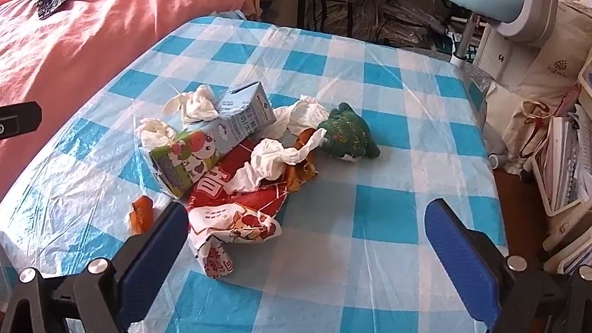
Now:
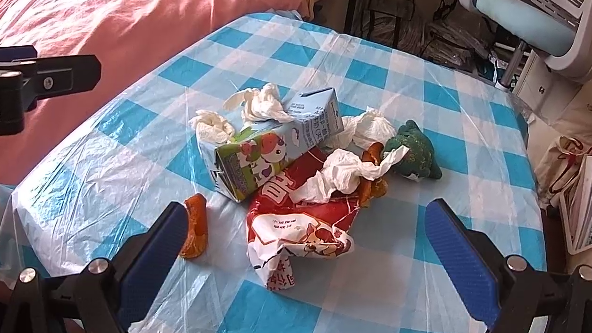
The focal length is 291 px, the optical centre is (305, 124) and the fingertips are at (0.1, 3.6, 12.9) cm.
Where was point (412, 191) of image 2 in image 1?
[350, 172]
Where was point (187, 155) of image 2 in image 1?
[136, 162]
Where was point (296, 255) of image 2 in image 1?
[225, 242]
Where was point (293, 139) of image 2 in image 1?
[221, 135]
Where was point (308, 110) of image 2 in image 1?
[236, 106]
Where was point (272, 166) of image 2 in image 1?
[204, 162]
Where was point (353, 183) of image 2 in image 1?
[277, 170]
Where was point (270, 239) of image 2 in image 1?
[201, 229]
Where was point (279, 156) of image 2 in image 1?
[209, 152]
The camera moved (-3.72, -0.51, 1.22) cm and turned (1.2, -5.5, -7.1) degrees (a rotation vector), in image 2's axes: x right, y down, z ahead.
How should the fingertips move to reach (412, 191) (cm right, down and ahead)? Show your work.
Match in image 1: (350, 172)
Lens distortion: too large to triangulate
Depth by eye ≈ 24.5 cm
Right of the camera ≈ 9.7 cm
Down from the camera ≈ 6.1 cm
Offset = (right, down, depth) - fingertips = (9.7, 6.1, 24.5) - (0.1, 3.6, 12.9) = (9.6, 2.5, 11.6) cm
Would the fingertips close on that exact spot? no
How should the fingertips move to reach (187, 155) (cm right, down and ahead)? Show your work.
Match in image 1: (136, 162)
Lens distortion: too large to triangulate
Depth by eye ≈ 25.0 cm
Right of the camera ≈ -10.7 cm
Down from the camera ≈ 2.9 cm
Offset = (right, down, depth) - fingertips = (-10.7, 2.9, 25.0) - (0.1, 3.6, 12.9) = (-10.8, -0.7, 12.1) cm
Would the fingertips close on that exact spot? no
